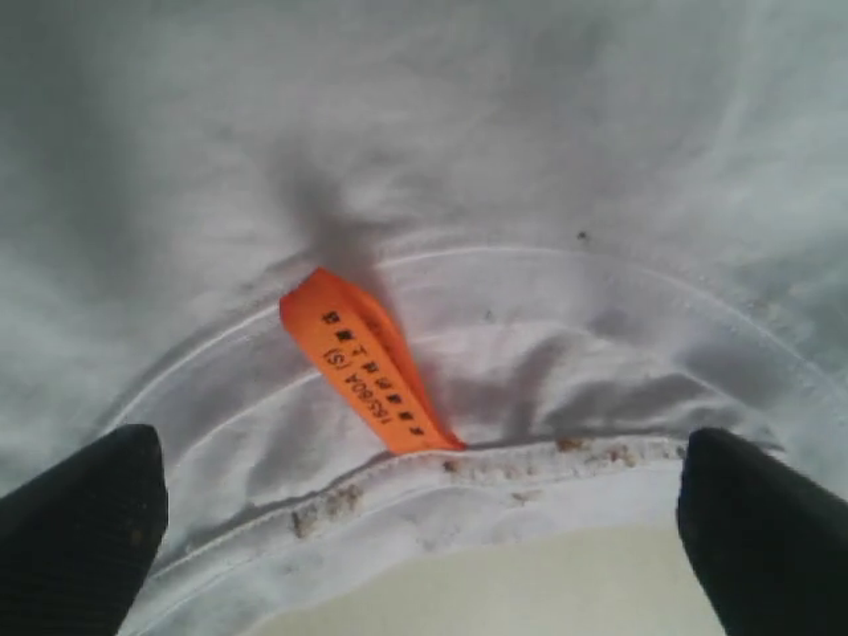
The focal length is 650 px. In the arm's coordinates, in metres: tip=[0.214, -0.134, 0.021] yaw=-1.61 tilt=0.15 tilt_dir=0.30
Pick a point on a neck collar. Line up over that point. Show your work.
Neck collar: pixel (529, 465)
Going straight down, the gripper lands at: (422, 427)
Error right in the picture ≈ 0.023 m
Error up in the picture ≈ -0.010 m
Picture right, in the arm's axes = (cos(yaw), sin(yaw)) = (cos(-1.61), sin(-1.61)) = (-0.039, -0.999)
Picture up, in the arm's axes = (-sin(yaw), cos(yaw)) = (0.999, -0.039)
Move = error right × picture right + error up × picture up = 0.023 × (-0.039, -0.999) + (-0.010) × (0.999, -0.039) = (-0.011, -0.023) m
Target = tip + move = (0.214, -0.134) + (-0.011, -0.023) = (0.203, -0.157) m
Length of the move = √((-0.011)² + (-0.023)²) = 0.025 m
Lined up to begin with (within 0.02 m)? 0.025 ≥ 0.02, so no
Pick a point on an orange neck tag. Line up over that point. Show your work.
Orange neck tag: pixel (365, 359)
Going straight down, the gripper lands at: (422, 427)
Error right in the picture ≈ -0.012 m
Error up in the picture ≈ 0.017 m
Picture right, in the arm's axes = (cos(yaw), sin(yaw)) = (cos(-1.61), sin(-1.61)) = (-0.039, -0.999)
Picture up, in the arm's axes = (-sin(yaw), cos(yaw)) = (0.999, -0.039)
Move = error right × picture right + error up × picture up = -0.012 × (-0.039, -0.999) + 0.017 × (0.999, -0.039) = (0.017, 0.011) m
Target = tip + move = (0.214, -0.134) + (0.017, 0.011) = (0.231, -0.123) m
Length of the move = √(0.017² + 0.011²) = 0.02025 m
Lined up to begin with (within 0.02 m)? 0.02025 ≥ 0.02, so no
